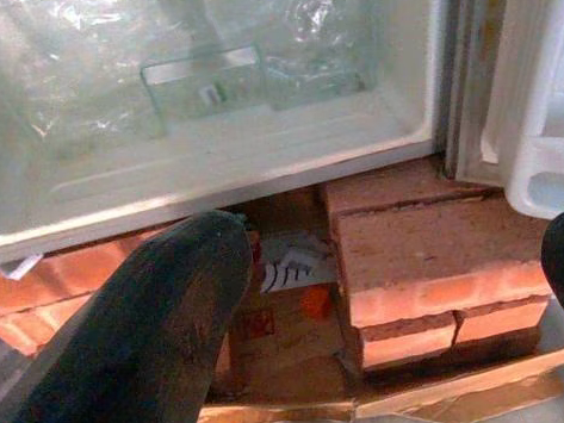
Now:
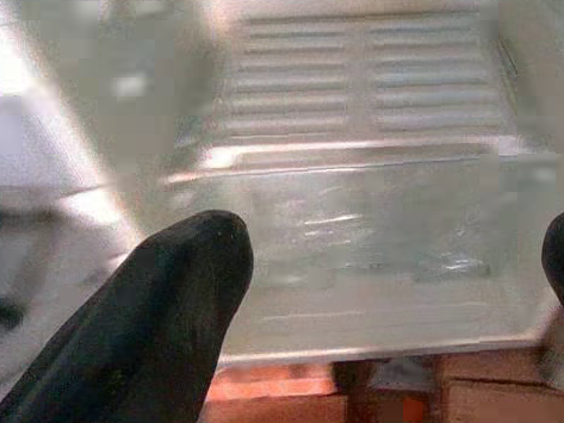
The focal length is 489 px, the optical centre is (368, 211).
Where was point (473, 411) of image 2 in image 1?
[371, 240]
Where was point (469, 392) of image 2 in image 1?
[363, 222]
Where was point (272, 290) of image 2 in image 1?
[74, 151]
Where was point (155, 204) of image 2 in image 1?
out of view
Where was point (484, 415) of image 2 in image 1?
[385, 241]
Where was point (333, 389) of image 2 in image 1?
hidden
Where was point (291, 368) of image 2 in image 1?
hidden
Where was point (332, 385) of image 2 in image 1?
hidden
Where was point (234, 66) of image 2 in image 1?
out of view
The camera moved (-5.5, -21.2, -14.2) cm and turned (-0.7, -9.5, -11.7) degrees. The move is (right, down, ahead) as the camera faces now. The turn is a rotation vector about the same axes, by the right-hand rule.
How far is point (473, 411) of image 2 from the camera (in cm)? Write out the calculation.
Match in image 1: (371, 240)
Lens distortion: small
Without the rotation = (371, 240) rotated by (0.7, 9.5, 11.7) degrees = (447, 243)
Shift in y = 243 − 411 = -168 px
Pixels from centre = 243 − 211 = 32 px
Depth = (focal length × move down − pixels from centre × move ahead) ÷ shift = (489 × (-21.2) − 32 × (-14.2)) ÷ (-168) = (-10366.8 − (-454.4)) ÷ (-168) = -9912.4 ÷ (-168) = 59.0 cm
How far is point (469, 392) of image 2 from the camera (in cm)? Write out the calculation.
Match in image 1: (363, 222)
Lens distortion: small
Without the rotation = (363, 222) rotated by (0.7, 9.5, 11.7) degrees = (443, 223)
Shift in y = 223 − 392 = -169 px
Pixels from centre = 223 − 211 = 12 px
Depth = (focal length × move down − pixels from centre × move ahead) ÷ shift = (489 × (-21.2) − 12 × (-14.2)) ÷ (-169) = (-10366.8 − (-170.4)) ÷ (-169) = -10196.4 ÷ (-169) = 60.3 cm
